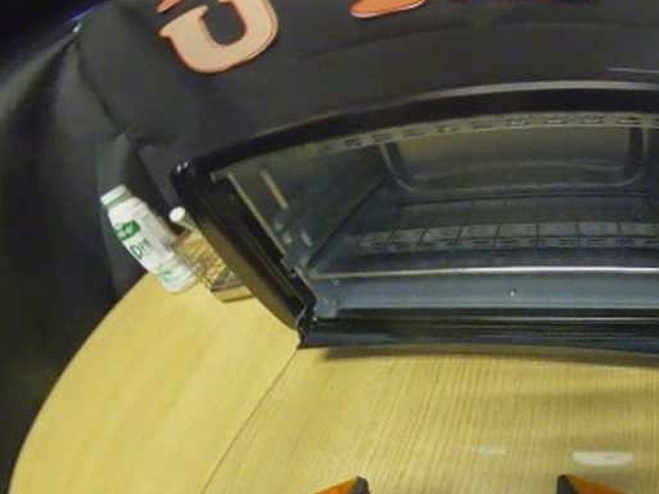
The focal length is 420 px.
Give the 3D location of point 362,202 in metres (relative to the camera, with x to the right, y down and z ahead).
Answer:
(0.026, -0.045, 0.363)

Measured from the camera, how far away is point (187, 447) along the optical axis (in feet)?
1.006

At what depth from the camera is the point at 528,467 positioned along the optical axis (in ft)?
0.554

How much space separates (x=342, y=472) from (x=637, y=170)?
36.1cm

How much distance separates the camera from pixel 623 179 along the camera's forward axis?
11.74 inches

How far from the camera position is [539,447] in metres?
0.176

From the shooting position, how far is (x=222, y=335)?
42.9cm

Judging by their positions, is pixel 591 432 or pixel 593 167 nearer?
pixel 591 432

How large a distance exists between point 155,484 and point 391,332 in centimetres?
25.5

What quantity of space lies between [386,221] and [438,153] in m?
0.091

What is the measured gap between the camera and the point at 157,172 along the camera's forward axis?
1072 mm

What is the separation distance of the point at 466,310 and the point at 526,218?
12.0 centimetres

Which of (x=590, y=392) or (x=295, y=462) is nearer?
(x=590, y=392)

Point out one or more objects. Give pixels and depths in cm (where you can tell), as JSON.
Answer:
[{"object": "black toaster oven", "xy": [529, 213], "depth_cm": 31.8}, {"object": "green label", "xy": [143, 239], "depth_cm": 53.7}, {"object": "wire basket", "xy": [210, 264]}]

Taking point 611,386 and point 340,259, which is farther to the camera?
point 340,259

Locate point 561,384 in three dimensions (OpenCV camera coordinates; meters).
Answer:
(0.133, 0.089, 0.202)

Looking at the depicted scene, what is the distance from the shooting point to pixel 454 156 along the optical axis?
38.4cm

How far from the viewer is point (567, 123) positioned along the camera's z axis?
0.436 ft
